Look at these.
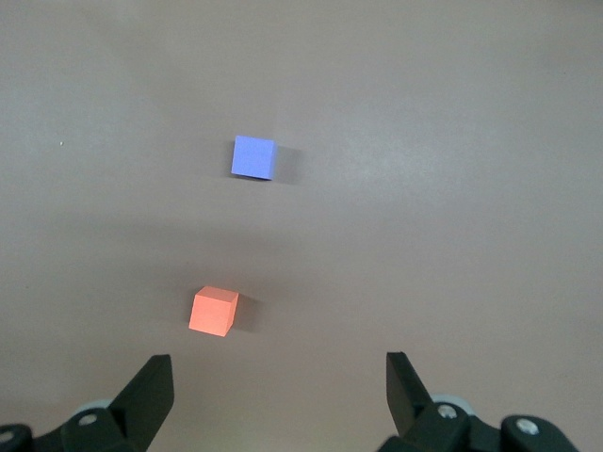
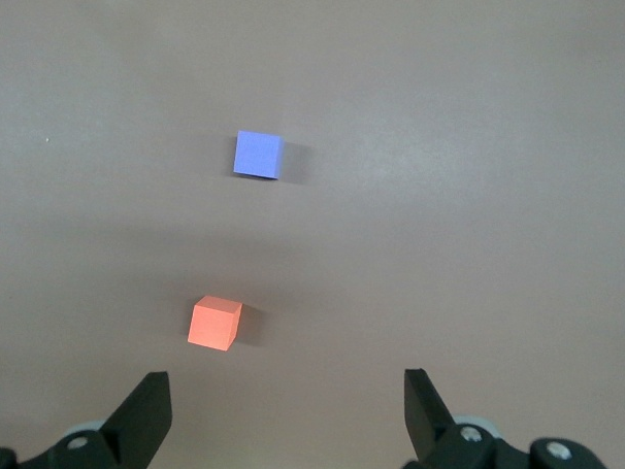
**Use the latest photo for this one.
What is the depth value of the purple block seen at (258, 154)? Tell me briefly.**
That's 0.566 meters.

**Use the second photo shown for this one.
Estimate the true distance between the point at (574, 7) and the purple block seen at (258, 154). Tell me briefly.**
roughly 0.508 meters

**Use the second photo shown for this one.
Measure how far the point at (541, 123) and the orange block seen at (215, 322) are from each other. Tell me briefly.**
They're about 0.578 meters apart.

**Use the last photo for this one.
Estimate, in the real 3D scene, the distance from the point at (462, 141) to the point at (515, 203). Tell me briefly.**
About 0.128 meters, straight-line.

